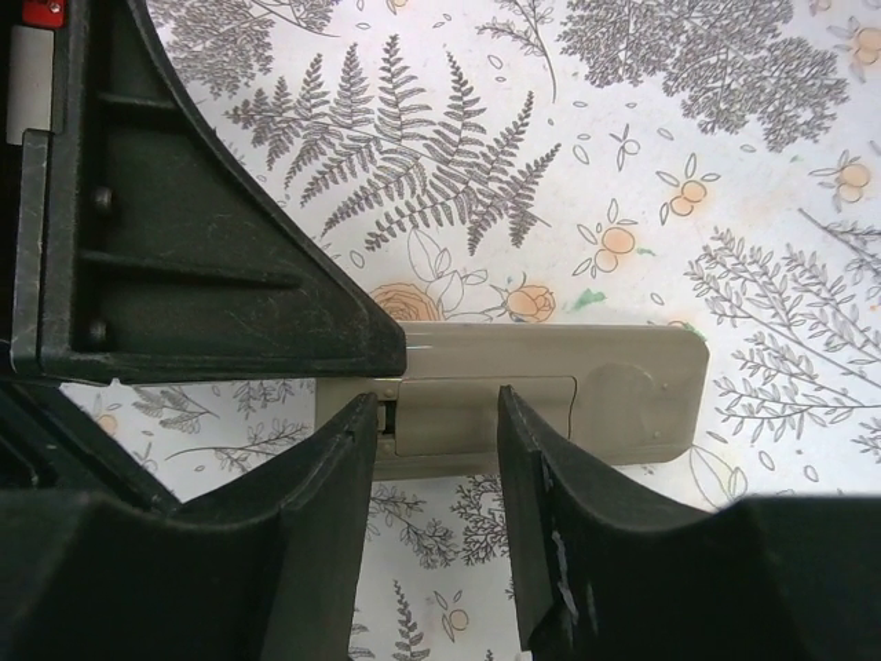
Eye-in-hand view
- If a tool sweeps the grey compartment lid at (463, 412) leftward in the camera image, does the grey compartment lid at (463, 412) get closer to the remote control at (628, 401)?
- no
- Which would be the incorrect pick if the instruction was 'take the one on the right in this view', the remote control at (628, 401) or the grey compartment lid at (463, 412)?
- the grey compartment lid
